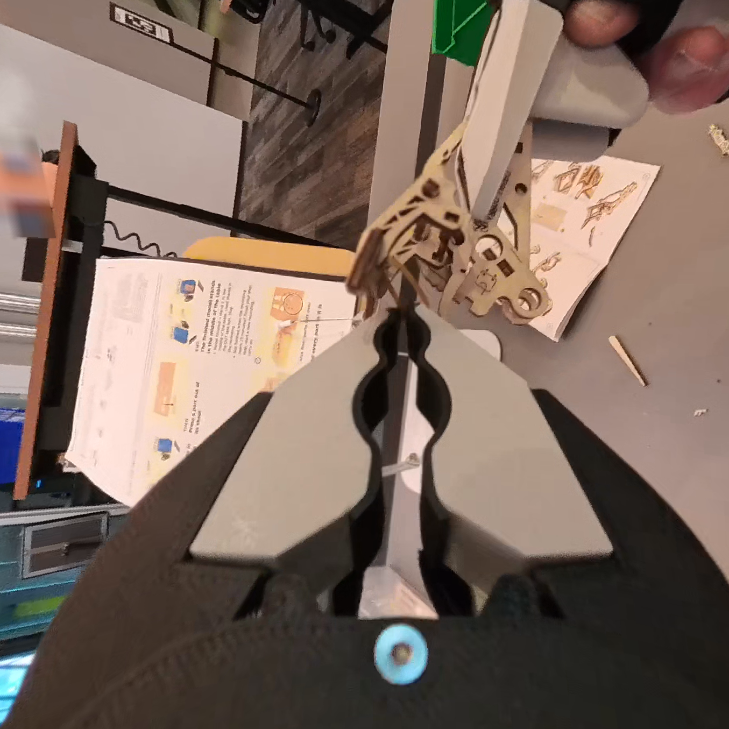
How do pixel (565,564) and pixel (560,362) compare, which is closer to the camera?
A. pixel (565,564) B. pixel (560,362)
A.
How do pixel (526,504) and pixel (252,334) compare, which is closer to the camera?
A. pixel (252,334) B. pixel (526,504)
B.
How do pixel (64,486) and pixel (247,5) compare, which is closer to the camera?
A. pixel (64,486) B. pixel (247,5)
B.
Kindly provide the distance between pixel (565,564) and pixel (247,5).
A. 365.0 cm B. 672.0 cm C. 2277.6 cm D. 1237.2 cm
A.
Straight-line distance, pixel (560,362) to pixel (64,486)?
A. 1092.9 cm B. 365.0 cm C. 631.6 cm D. 210.9 cm
B.
Say the depth of pixel (619,358).
A. 68.9 cm B. 10.4 cm C. 19.5 cm D. 36.6 cm
D.
Compute the norm of the vector from pixel (252,334) to pixel (619,358).
A. 36.3 cm B. 69.9 cm
A.
